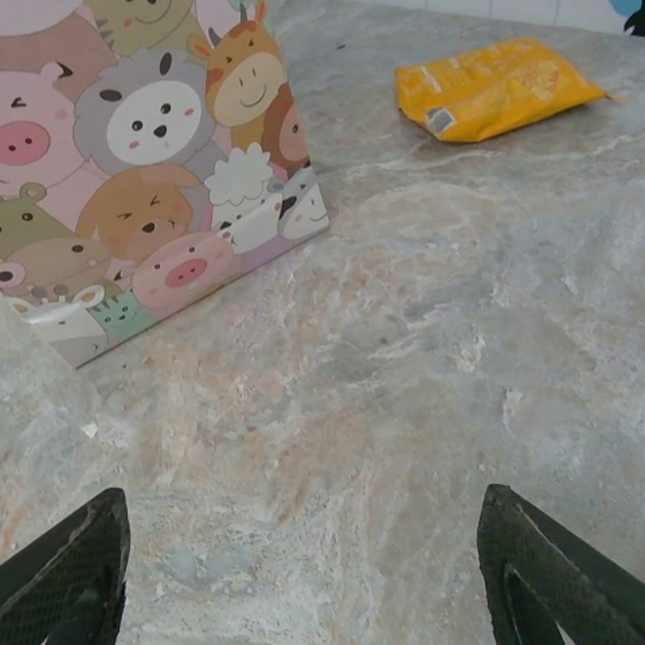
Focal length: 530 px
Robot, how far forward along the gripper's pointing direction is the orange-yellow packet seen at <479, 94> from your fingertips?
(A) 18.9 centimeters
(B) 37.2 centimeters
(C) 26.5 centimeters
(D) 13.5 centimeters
B
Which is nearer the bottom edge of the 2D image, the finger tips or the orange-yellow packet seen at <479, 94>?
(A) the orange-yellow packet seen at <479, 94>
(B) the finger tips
B
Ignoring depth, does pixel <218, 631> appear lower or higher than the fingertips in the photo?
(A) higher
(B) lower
B
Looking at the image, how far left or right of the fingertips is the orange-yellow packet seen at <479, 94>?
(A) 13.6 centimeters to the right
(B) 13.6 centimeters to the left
A
